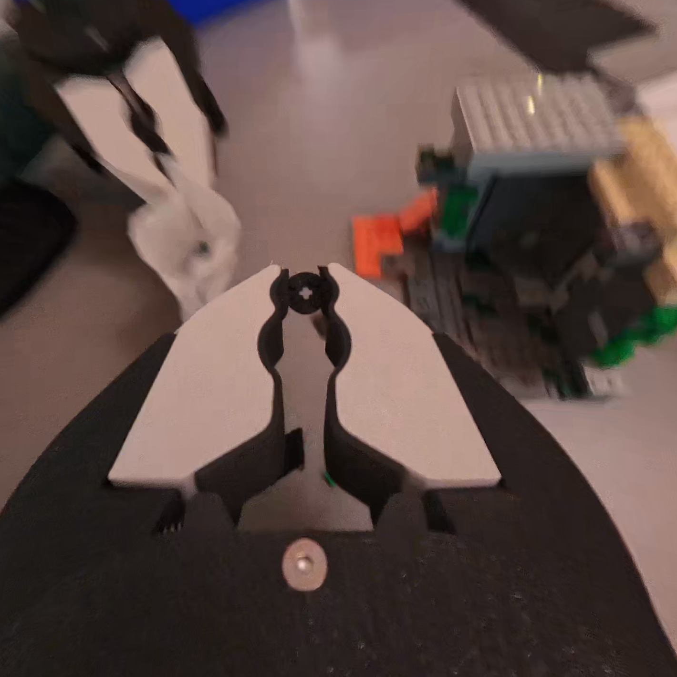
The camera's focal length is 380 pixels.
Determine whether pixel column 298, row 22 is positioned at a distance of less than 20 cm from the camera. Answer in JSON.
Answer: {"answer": false}
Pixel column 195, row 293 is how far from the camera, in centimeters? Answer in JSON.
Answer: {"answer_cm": 16.3}
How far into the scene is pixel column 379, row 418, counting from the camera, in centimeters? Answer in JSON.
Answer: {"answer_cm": 7.7}
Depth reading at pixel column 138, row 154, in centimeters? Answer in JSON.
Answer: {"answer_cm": 18.1}
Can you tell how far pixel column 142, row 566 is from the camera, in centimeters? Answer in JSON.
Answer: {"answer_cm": 5.1}
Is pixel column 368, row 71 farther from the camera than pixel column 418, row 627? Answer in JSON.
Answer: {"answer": true}
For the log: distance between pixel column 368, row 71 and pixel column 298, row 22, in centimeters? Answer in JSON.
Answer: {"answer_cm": 12.7}
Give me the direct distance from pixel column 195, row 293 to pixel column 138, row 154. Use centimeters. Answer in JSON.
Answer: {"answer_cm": 8.8}
